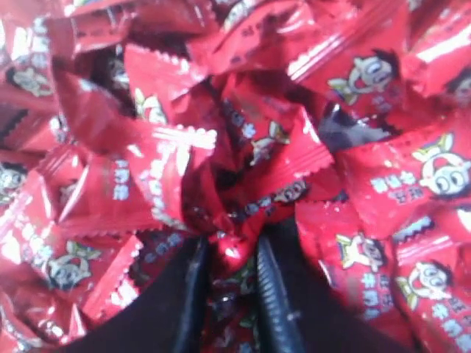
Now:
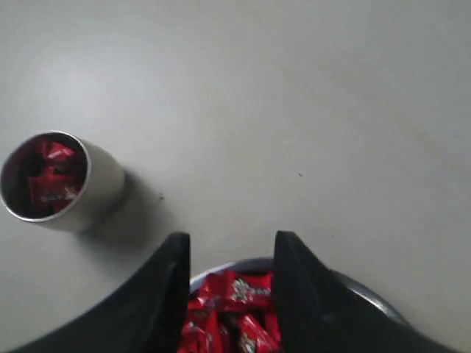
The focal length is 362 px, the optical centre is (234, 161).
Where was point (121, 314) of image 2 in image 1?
on the gripper
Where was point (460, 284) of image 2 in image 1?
out of view
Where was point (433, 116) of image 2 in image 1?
out of view
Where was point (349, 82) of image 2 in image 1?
out of view
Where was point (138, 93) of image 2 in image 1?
out of view
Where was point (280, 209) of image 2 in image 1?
out of view
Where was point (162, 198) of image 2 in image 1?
out of view
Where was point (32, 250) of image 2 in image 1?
out of view
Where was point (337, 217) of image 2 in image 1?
out of view
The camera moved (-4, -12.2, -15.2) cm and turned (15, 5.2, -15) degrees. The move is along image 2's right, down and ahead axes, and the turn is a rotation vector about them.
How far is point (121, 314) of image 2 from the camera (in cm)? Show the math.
In image 1: it moves with the camera, so can't triangulate
Estimated depth ≈ 7.1 cm
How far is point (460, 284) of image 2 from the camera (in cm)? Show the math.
In image 1: out of view, so can't triangulate
Estimated depth ≈ 27.3 cm
